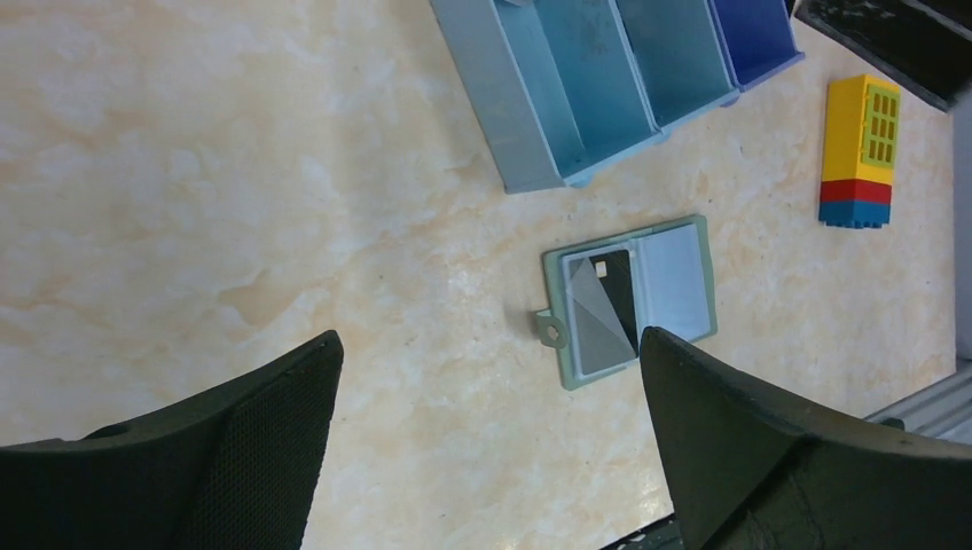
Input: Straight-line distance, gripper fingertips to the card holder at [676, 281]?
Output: approx 292 millimeters
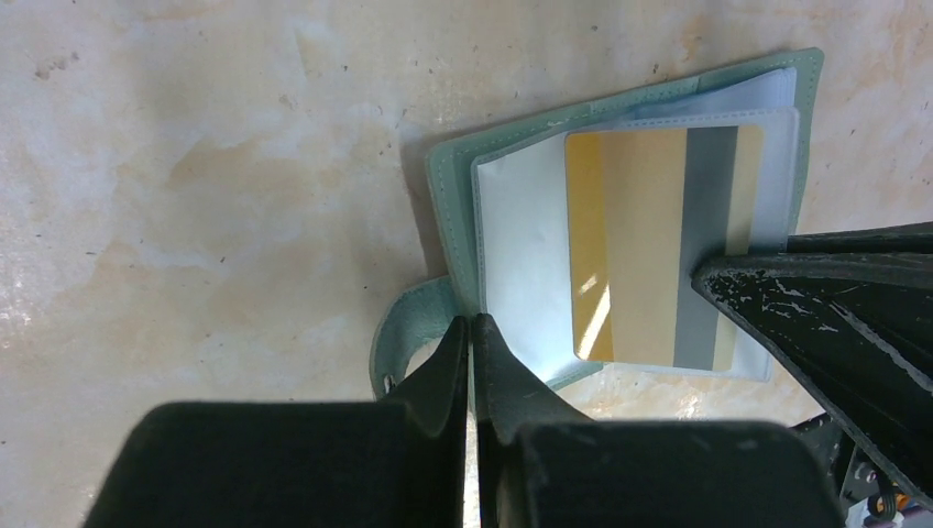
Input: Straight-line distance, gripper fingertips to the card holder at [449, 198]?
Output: approx 40 millimeters
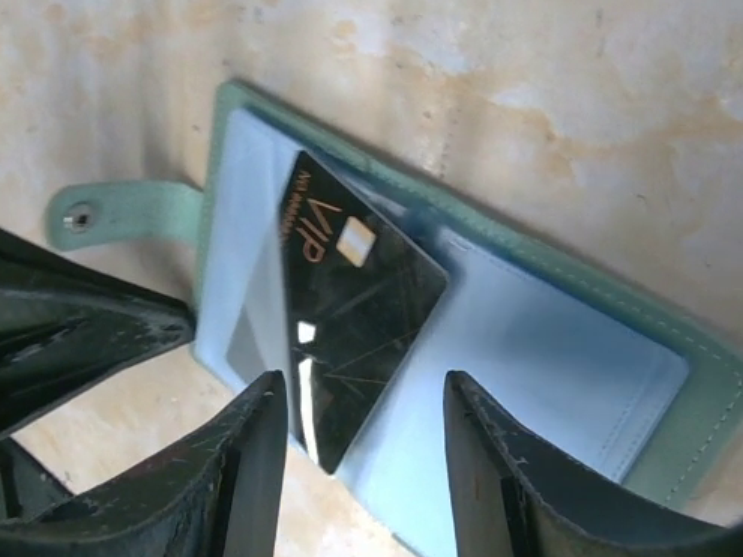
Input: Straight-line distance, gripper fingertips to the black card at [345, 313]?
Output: approx 31 millimeters
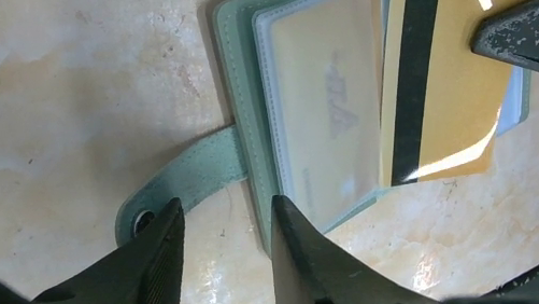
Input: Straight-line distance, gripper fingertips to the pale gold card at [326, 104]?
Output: approx 55 millimeters
